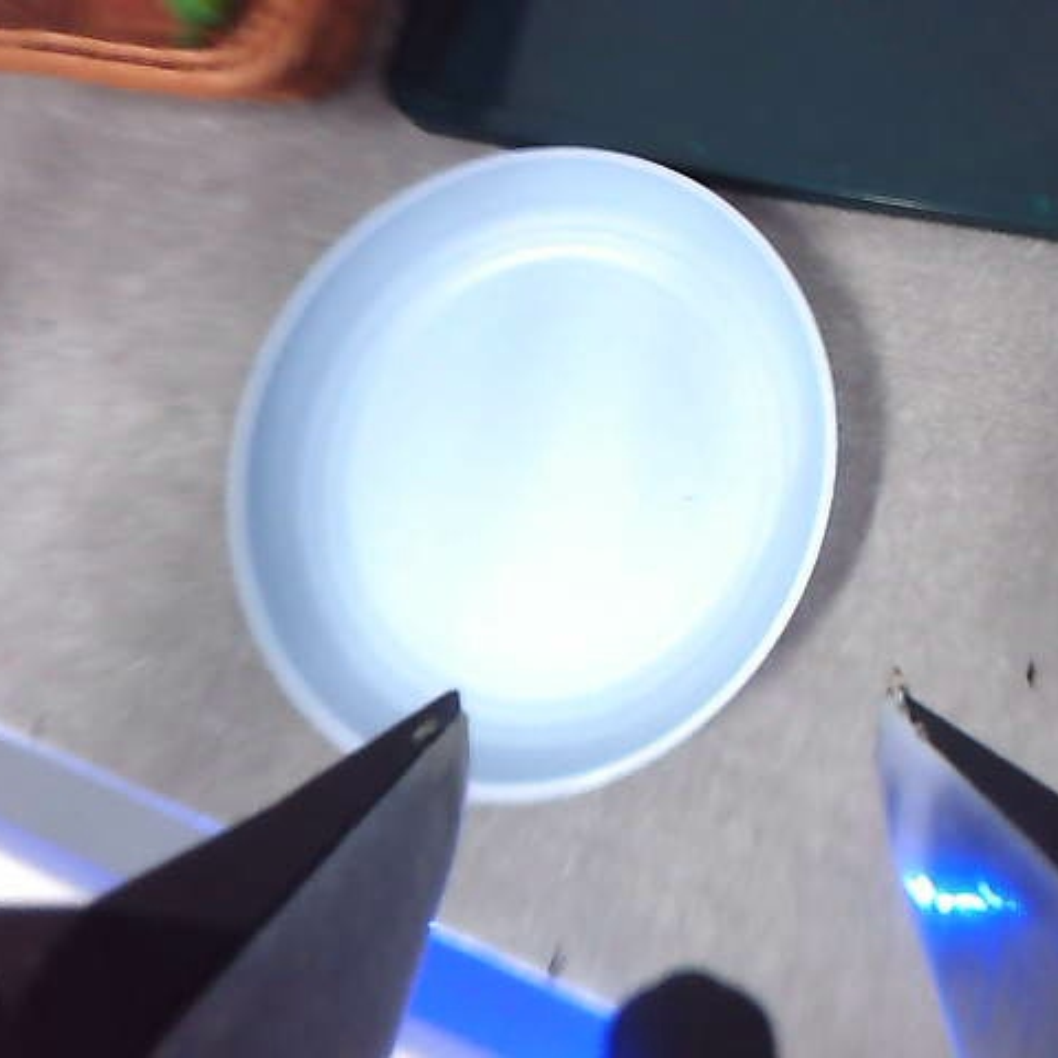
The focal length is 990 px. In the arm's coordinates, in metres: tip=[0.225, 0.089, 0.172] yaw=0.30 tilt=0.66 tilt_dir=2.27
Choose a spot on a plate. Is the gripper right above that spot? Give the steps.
Plate: at (536, 435)
Where the gripper would land: (827, 741)
Error right in the image ≈ -0.094 m
Error up in the image ≈ 0.097 m
Image right, in the arm's axes = (cos(yaw), sin(yaw)) = (cos(0.30), sin(0.30)) = (0.955, 0.296)
Image up, in the arm's axes = (-sin(yaw), cos(yaw)) = (-0.296, 0.955)
Move = error right · image right + error up · image up = -0.094 · (0.955, 0.296) + 0.097 · (-0.296, 0.955) = (-0.118, 0.065) m
Goal = tip + move = (0.225, 0.089) + (-0.118, 0.065) = (0.107, 0.154) m
Length of the move = √((-0.118)² + 0.065²) = 0.135 m
Lined up (within 0.02 m)? 0.135 ≥ 0.02, so no
